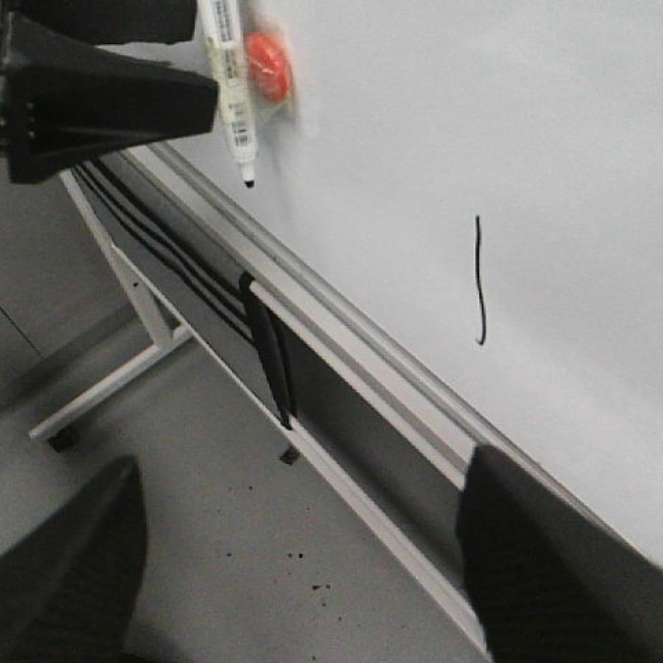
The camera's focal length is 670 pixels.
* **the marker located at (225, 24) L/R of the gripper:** left
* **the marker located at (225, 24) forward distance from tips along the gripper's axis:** 18.3 centimetres
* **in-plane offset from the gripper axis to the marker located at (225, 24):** 3.0 centimetres left, 8.4 centimetres up
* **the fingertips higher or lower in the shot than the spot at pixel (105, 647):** higher
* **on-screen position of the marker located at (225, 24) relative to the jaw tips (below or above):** above
